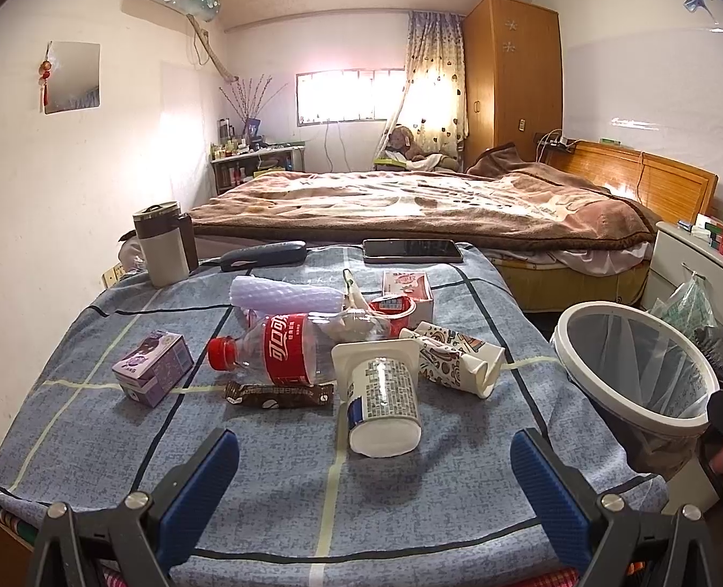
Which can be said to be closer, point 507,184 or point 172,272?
point 172,272

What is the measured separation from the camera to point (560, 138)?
173.6 centimetres

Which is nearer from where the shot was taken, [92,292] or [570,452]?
[570,452]

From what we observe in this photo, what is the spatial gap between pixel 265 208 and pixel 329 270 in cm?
81.4

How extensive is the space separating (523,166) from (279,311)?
2.138 m

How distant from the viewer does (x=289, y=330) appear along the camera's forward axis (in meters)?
0.251

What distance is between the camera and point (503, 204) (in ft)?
4.357

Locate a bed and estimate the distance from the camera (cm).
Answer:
(421,207), 114.0 cm

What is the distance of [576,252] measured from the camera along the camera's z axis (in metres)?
0.839

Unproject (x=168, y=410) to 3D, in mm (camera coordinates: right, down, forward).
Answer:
(-175, 98, 246)

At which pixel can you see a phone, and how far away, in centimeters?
(412,250), 53.7 centimeters

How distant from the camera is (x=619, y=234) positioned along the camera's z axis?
84.8 centimetres

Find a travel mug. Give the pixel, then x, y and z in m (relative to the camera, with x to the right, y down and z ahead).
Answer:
(162, 242), at (-0.315, -0.090, 0.457)

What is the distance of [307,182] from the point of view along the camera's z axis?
1796mm

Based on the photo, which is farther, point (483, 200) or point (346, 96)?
point (346, 96)

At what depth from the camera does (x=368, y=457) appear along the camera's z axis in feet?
0.648

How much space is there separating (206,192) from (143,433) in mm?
2582

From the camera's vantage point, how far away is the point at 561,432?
0.201 meters

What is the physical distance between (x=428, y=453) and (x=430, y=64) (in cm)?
307.6

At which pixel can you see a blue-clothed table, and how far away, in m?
(270,481), 0.178 m

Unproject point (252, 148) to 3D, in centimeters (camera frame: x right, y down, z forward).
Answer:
(-92.3, -124.9, 252.0)

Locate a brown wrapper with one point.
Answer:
[278,394]

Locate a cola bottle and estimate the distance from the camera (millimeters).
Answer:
(276,354), 244 millimeters
